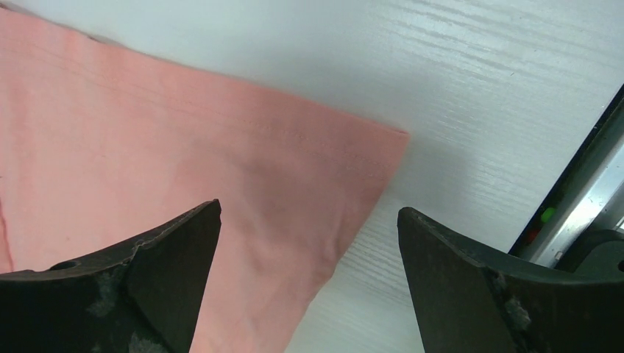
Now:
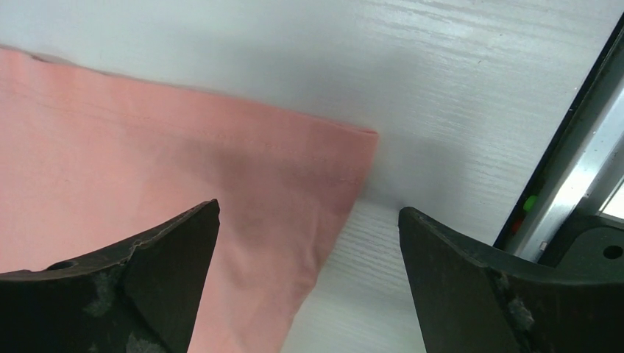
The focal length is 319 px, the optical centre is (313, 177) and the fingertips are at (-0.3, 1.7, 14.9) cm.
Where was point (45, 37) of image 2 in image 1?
[104, 20]
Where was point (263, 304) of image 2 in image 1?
[279, 290]
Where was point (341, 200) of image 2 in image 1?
[366, 195]
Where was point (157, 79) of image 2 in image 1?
[205, 67]
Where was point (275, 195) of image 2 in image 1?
[303, 185]
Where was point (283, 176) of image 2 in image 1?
[313, 168]
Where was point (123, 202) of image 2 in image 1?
[156, 181]
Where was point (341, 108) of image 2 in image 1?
[375, 107]
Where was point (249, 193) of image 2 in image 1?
[278, 182]
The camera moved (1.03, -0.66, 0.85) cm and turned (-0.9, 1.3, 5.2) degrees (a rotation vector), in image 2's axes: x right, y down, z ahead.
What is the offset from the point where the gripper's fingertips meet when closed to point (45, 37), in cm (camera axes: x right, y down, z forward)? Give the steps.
Same point in image 1: (104, 20)
Lens distortion: small
Without the rotation = (104, 20) rotated by (0.9, -1.3, -5.2) degrees = (78, 32)
Parallax in x = 78 - 45 = 33 px
Pixels from centre = 78 - 313 = -235 px
Depth = (focal length * move right - pixels from centre * move ahead) / parallax = (319 * 1.03 - (-235) * 0.85) / 33 = (328.57 - (-199.75)) / 33 = 528.32 / 33 = 16.0 cm
Right of the camera ~ -13.6 cm
Down from the camera ~ -7.1 cm
Offset = (right, down, depth) - fingertips = (-13.6, -7.1, 16.0) - (-0.3, 1.7, 14.9) = (-13.3, -8.8, 1.1) cm
Between the fingers? no
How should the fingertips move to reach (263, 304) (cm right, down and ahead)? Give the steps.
Same point in image 1: (279, 290)
Lens distortion: small
Without the rotation = (279, 290) rotated by (0.9, -1.3, -5.2) degrees = (282, 288)
Parallax in x = 282 - 263 = 19 px
Pixels from centre = 282 - 313 = -31 px
Depth = (focal length * move right - pixels from centre * move ahead) / parallax = (319 * 1.03 - (-31) * 0.85) / 19 = (328.57 - (-26.35)) / 19 = 354.92 / 19 = 18.7 cm
Right of the camera = (x - centre x) * depth / focal length = (263 - 313) * 18.7 / 319 = -2.9 cm
Down from the camera = (y - centre y) * depth / focal length = (304 - 177) * 18.7 / 319 = 7.4 cm
Offset = (right, down, depth) - fingertips = (-2.9, 7.4, 18.7) - (-0.3, 1.7, 14.9) = (-2.6, 5.7, 3.8) cm
Between the fingers? no
